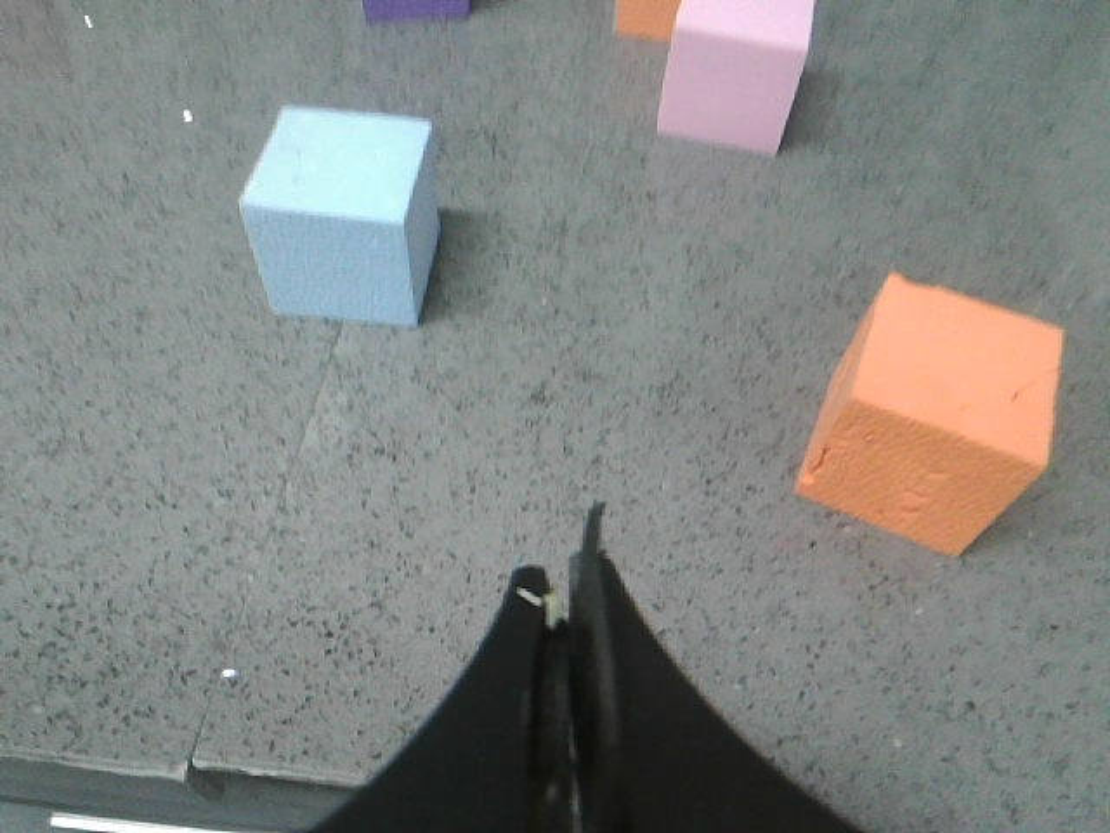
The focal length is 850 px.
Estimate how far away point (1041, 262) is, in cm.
37.2
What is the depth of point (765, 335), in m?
0.34
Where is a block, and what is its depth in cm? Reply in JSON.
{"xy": [930, 441], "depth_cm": 25.2}
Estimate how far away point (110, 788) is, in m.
0.25
